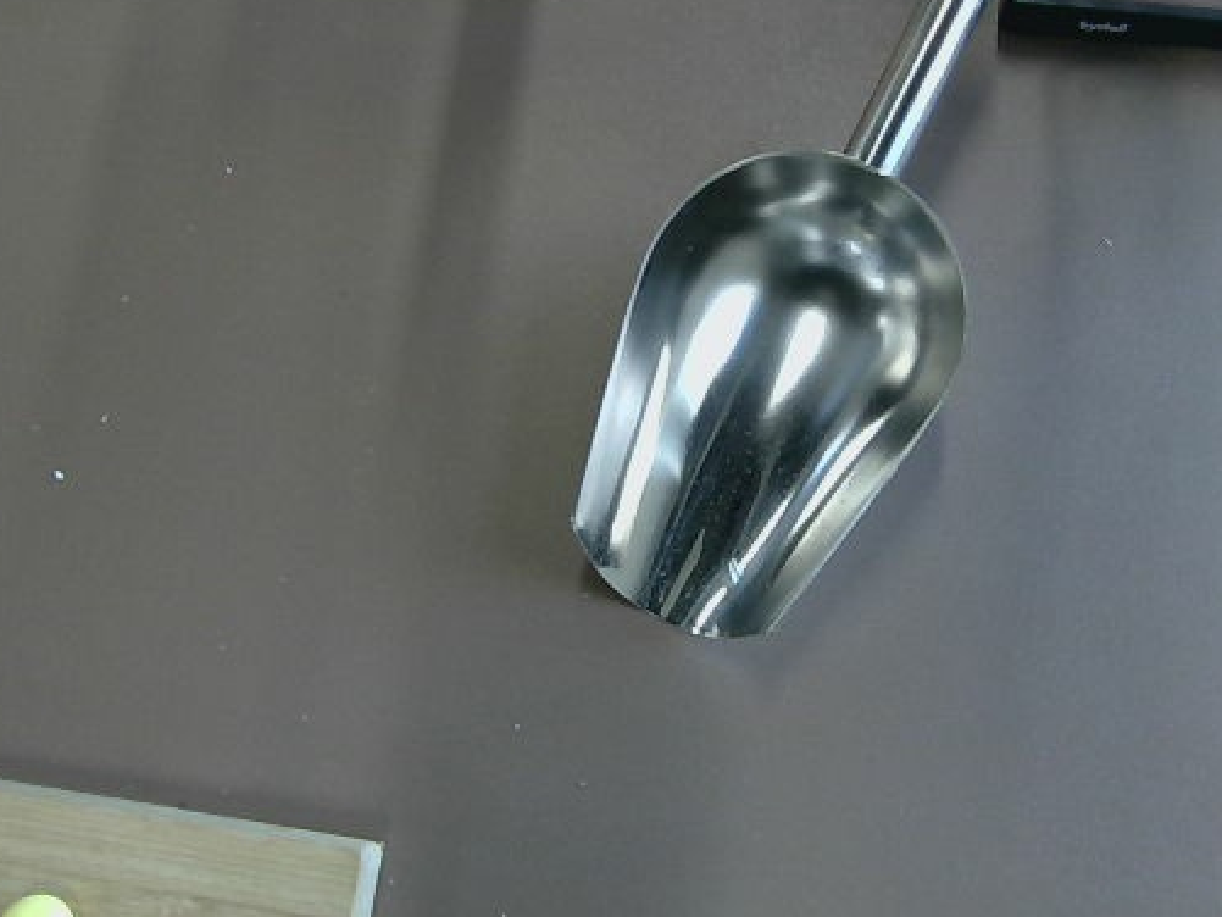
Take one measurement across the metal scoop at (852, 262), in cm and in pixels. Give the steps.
Actual size: about 8.6 cm
Opposite edges: (701, 187), (963, 318)
Size in pixels = sqrt((963 - 701)^2 + (318 - 187)^2) = 293 px
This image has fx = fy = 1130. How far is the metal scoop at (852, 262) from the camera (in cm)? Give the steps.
Depth = focal length * actual size / size in pixels = 1130 * 8.6 / 293 = 33.2 cm
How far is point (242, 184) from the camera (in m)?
0.398
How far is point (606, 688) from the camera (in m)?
0.348
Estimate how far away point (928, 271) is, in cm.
33.0
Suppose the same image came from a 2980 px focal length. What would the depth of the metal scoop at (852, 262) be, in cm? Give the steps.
Depth = focal length * actual size / size in pixels = 2980 * 8.6 / 293 = 87.5 cm
